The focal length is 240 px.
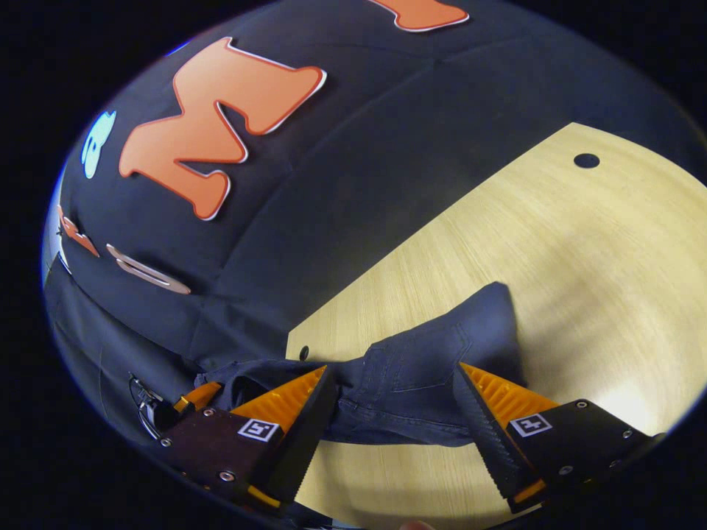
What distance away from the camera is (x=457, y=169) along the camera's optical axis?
1.460ft

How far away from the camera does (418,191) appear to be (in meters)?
0.48

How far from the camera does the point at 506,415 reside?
0.223ft

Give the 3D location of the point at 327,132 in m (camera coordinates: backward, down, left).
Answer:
(-0.358, -0.265, 0.055)

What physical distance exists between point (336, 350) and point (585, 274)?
54.7 centimetres

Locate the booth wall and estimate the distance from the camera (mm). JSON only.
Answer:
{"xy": [327, 177], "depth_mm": 426}

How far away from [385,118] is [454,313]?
1.311 ft

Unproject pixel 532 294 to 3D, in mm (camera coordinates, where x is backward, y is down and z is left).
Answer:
(-251, 45, -240)

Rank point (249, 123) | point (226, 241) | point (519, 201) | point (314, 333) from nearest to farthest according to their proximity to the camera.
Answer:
point (249, 123)
point (519, 201)
point (226, 241)
point (314, 333)

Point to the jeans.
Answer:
[423,367]

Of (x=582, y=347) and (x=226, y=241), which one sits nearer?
(x=582, y=347)

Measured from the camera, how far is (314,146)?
373 millimetres

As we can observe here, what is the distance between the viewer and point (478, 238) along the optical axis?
40.1 centimetres

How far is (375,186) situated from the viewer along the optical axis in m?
0.46

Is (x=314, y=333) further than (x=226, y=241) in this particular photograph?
Yes

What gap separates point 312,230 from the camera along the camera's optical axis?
516 mm

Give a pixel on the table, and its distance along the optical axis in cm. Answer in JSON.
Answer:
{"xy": [578, 258], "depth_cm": 21.3}

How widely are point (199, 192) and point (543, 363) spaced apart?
64.3cm

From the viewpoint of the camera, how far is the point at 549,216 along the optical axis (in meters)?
0.29

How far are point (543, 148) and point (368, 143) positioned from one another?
1.415 ft
